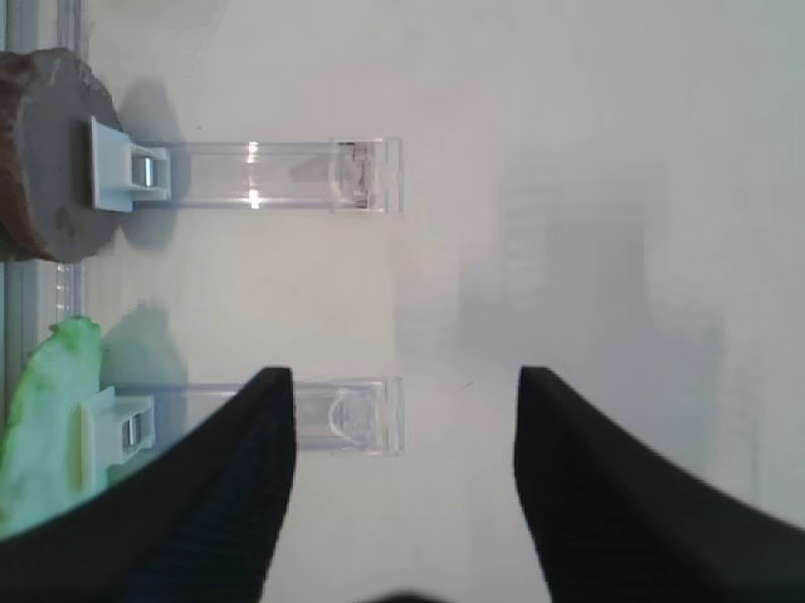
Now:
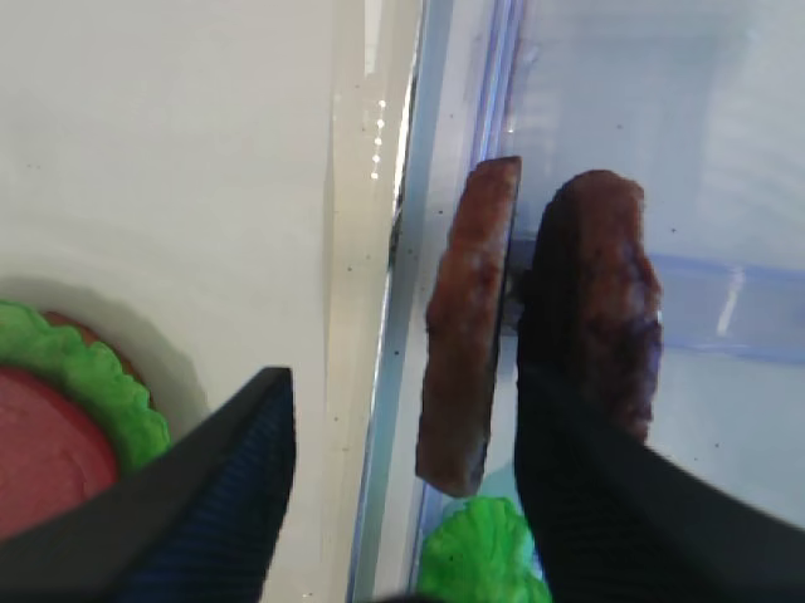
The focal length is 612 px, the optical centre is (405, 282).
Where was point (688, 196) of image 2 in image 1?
[202, 104]
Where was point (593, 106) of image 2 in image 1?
[130, 54]
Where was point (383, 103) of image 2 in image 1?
out of view
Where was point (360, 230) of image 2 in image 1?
out of view
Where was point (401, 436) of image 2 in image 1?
[41, 306]
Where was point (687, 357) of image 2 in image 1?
[230, 215]
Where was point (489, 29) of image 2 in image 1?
[60, 16]
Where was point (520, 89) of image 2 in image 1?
[84, 49]
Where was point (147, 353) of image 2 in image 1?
out of view
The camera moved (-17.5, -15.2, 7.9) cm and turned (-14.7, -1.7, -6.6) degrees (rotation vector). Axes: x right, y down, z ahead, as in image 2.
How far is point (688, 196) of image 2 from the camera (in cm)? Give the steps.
In image 1: (202, 104)
Lens distortion: small
With the camera's turn undone = (202, 104) rotated by (14.7, 1.7, 6.6) degrees = (232, -107)
Shift in x = 232 − 688 = -456 px
Pixels from centre = 232 − 405 = -173 px
Depth = (focal length × move right − pixels from centre × move ahead) / shift = (612 × (-17.5) − (-173) × 7.9) / (-456) = (-10710 − (-1366.7)) / (-456) = -9343.3 / (-456) = 20.5 cm
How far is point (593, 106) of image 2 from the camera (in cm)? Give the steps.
In image 1: (130, 54)
Lens distortion: small
With the camera's turn undone = (130, 54) rotated by (14.7, 1.7, 6.6) degrees = (153, -179)
Shift in x = 153 − 593 = -440 px
Pixels from centre = 153 − 405 = -252 px
Depth = (focal length × move right − pixels from centre × move ahead) / shift = (612 × (-17.5) − (-252) × 7.9) / (-440) = (-10710 − (-1990.8)) / (-440) = -8719.2 / (-440) = 19.8 cm
